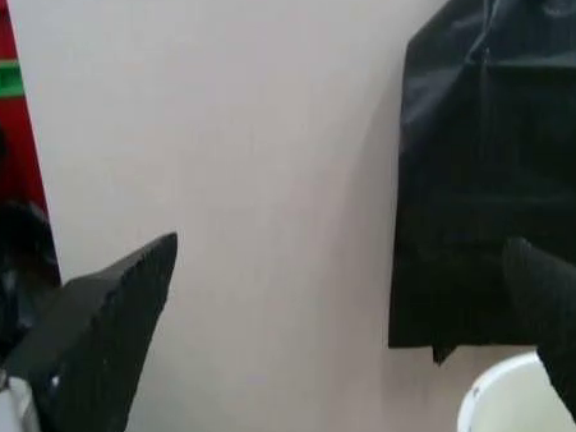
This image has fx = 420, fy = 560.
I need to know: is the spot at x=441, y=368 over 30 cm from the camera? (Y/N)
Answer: Y.
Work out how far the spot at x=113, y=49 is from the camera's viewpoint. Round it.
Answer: Approximately 50 cm.
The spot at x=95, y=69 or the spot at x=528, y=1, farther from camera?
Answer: The spot at x=95, y=69.
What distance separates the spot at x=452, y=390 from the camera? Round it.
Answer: Approximately 57 cm.
